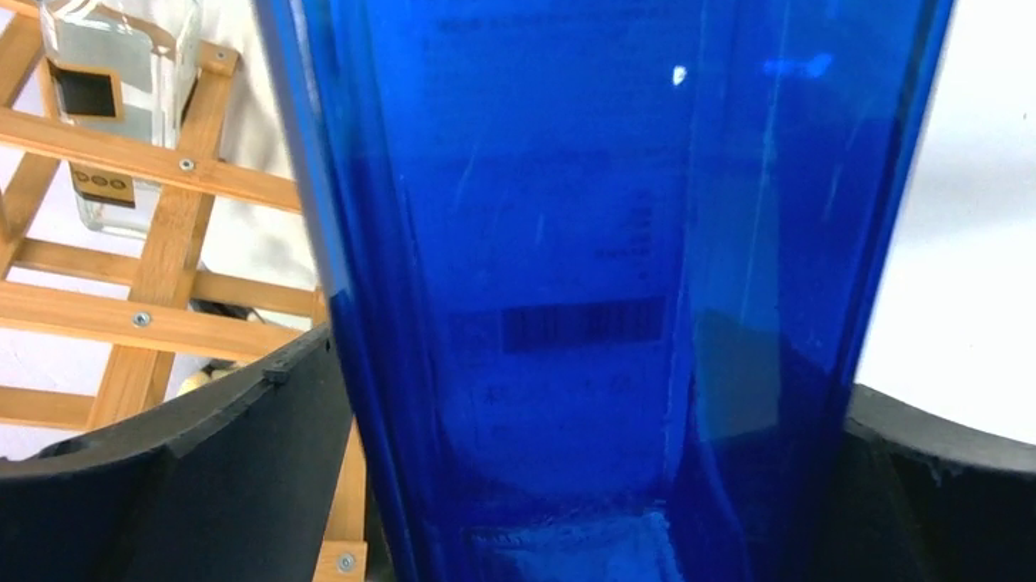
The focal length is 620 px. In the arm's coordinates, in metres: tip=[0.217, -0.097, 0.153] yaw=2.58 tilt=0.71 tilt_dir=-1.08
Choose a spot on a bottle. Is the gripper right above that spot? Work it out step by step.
Bottle: at (120, 12)
Where the gripper would land: (745, 143)
Error right in the picture ≈ -0.307 m
Error up in the picture ≈ 0.032 m
Picture right, in the arm's axes = (cos(yaw), sin(yaw)) = (cos(2.58), sin(2.58)) = (-0.846, 0.533)
Picture up, in the arm's axes = (-sin(yaw), cos(yaw)) = (-0.533, -0.846)
Move = error right * picture right + error up * picture up = -0.307 * (-0.846, 0.533) + 0.032 * (-0.533, -0.846) = (0.243, -0.191) m
Target = tip + move = (0.217, -0.097) + (0.243, -0.191) = (0.460, -0.288) m
Length of the move = sqrt(0.243^2 + (-0.191)^2) = 0.309 m
Lined up (within 0.02 m)? 0.309 >= 0.02, so no
